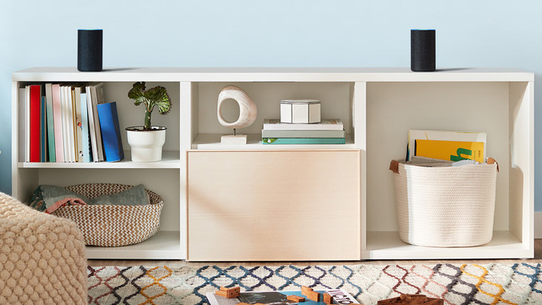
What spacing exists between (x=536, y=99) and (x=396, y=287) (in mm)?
1054

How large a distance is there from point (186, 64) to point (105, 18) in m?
0.35

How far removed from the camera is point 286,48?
103 inches

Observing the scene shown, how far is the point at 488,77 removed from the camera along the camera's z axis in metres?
2.28

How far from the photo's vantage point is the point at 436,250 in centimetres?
235

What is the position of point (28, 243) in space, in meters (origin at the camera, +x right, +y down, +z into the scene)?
(-0.50, 0.19, 1.43)

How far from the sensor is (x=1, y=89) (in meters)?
2.65

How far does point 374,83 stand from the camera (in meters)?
2.59

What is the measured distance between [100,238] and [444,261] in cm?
117

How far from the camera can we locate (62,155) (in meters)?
2.34

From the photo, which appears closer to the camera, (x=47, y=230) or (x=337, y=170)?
(x=47, y=230)

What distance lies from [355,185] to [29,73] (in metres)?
1.14

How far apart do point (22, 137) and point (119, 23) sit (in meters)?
0.57

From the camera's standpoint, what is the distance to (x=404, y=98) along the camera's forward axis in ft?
8.49

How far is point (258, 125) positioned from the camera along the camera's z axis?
262 centimetres

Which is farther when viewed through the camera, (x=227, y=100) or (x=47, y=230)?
(x=227, y=100)

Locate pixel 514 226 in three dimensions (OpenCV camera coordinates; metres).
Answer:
(0.91, 0.27, 2.56)

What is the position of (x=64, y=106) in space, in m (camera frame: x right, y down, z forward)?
(-0.69, -0.15, 2.33)

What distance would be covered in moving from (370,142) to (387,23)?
45 centimetres

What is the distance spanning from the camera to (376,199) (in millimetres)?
2640

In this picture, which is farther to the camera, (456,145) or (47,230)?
(456,145)
